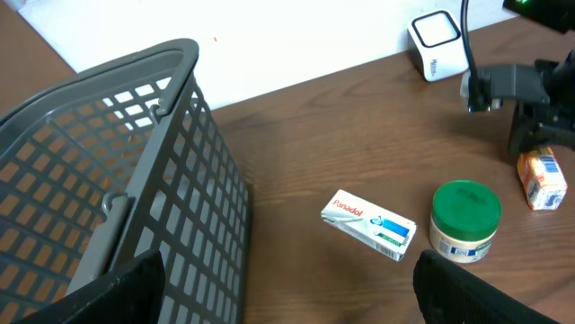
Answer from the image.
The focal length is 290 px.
Horizontal move in the image needed to bring the green-lidded jar to the white Panadol box @ x=366, y=220: left.
the white barcode scanner is the destination; in depth from the camera, the green-lidded jar goes farther
The white Panadol box @ x=366, y=220 reaches the white barcode scanner @ x=434, y=31 after moving, by the camera's directions, 177 millimeters right, 332 millimeters up and 165 millimeters forward.
Vertical direction in the photo, the green-lidded jar to the white barcode scanner: up.
